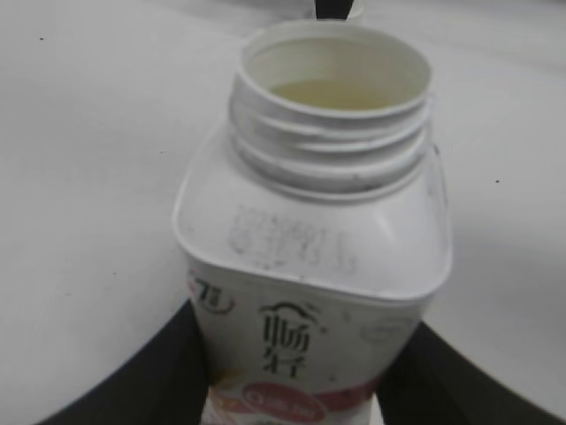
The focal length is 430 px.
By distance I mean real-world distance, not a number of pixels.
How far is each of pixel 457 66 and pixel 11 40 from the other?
11.91 inches

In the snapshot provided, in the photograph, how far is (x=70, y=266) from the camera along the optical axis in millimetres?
182

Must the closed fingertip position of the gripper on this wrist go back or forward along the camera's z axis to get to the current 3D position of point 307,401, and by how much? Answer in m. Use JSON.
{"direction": "back", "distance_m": 0.029}

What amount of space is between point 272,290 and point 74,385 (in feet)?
0.378

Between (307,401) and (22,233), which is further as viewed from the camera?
(22,233)

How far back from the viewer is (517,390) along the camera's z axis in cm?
14.9

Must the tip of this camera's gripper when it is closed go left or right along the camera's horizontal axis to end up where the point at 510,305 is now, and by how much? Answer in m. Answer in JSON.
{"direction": "right", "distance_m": 0.086}

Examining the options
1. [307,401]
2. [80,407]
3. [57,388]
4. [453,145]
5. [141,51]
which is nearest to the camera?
[80,407]

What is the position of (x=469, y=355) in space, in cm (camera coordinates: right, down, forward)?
(6.7, 5.7, 15.8)

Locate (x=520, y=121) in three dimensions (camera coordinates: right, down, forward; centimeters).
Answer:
(13.3, -4.3, 24.7)

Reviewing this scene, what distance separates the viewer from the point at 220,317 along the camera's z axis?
0.270 feet

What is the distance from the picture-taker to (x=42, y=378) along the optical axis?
152 mm

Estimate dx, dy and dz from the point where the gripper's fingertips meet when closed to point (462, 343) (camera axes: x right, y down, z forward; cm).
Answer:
(6.4, 2.2, 4.0)

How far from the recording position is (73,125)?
24.3cm

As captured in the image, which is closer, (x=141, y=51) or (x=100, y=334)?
(x=100, y=334)

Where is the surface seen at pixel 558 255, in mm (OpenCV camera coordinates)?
(117, 24, 187)

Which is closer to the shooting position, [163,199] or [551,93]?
[163,199]

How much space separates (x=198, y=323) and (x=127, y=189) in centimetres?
13.0

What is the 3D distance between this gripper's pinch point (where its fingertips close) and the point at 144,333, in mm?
71

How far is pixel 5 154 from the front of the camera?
0.744ft

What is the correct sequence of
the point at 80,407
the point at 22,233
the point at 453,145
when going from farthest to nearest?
1. the point at 453,145
2. the point at 22,233
3. the point at 80,407

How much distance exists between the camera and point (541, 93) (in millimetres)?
265

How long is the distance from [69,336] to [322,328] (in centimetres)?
12.5

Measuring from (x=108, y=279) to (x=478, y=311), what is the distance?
0.482 feet

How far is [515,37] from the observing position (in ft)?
1.009

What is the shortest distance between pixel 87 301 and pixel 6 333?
29 millimetres

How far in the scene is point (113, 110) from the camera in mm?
252
